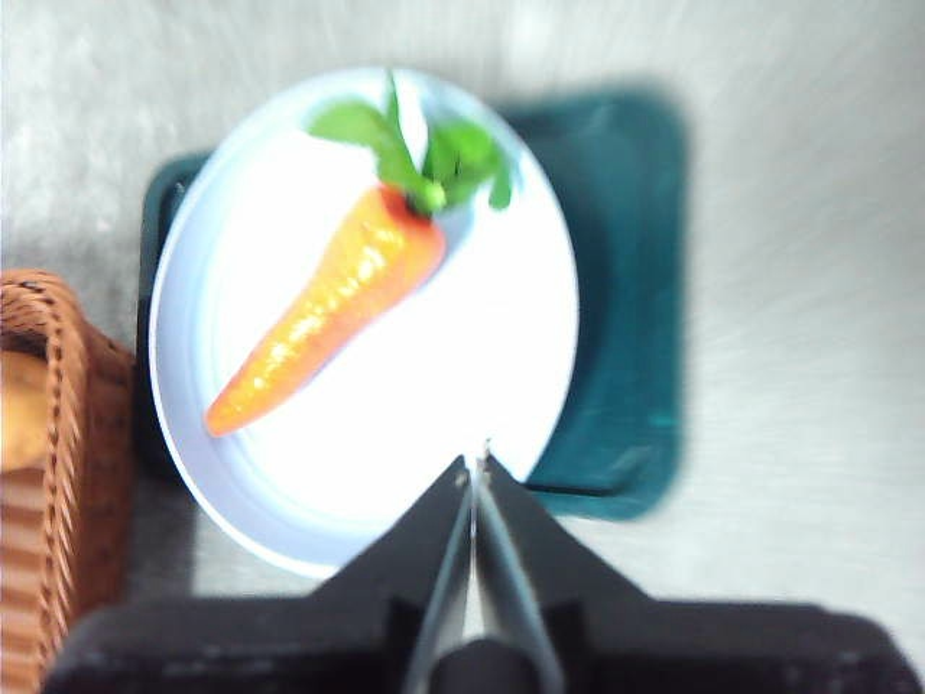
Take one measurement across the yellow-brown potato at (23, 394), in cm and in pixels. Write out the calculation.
Real span: about 5.1 cm
Opposite edges: (23, 354), (23, 466)
Span in the image = 466 - 354 = 112 px
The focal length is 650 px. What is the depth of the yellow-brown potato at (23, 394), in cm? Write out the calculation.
Distance = focal length * real span / span in the image = 650 * 5.1 / 112 = 29.6 cm
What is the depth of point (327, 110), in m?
0.198
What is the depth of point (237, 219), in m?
0.292
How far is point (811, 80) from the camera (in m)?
0.221
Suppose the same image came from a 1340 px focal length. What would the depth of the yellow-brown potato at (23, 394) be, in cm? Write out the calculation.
Distance = focal length * real span / span in the image = 1340 * 5.1 / 112 = 61.0 cm
